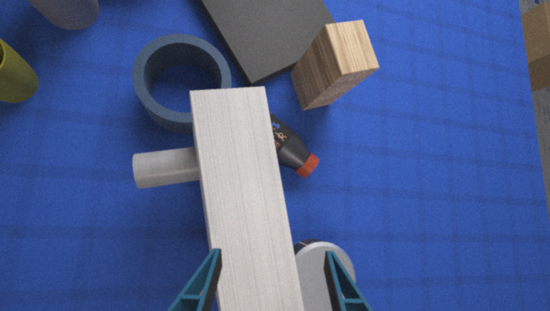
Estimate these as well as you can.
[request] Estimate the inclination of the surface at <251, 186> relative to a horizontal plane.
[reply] 0°.
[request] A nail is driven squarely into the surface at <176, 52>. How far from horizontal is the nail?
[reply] 0°.
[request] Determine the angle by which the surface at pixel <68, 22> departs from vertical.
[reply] 6°.
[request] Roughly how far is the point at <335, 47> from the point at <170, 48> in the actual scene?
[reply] 172mm.
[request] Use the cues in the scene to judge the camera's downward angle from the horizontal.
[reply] 72°.
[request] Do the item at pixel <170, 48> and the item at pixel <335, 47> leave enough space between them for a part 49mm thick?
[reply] Yes.
